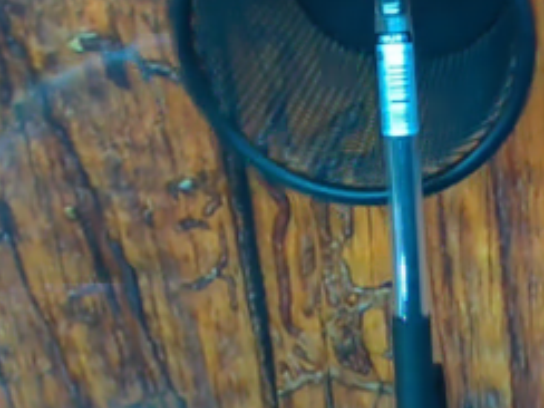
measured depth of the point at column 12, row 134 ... 40cm.
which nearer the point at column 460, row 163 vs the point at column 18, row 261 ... The point at column 460, row 163.
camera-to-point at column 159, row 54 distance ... 37cm.
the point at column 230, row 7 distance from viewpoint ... 30cm.
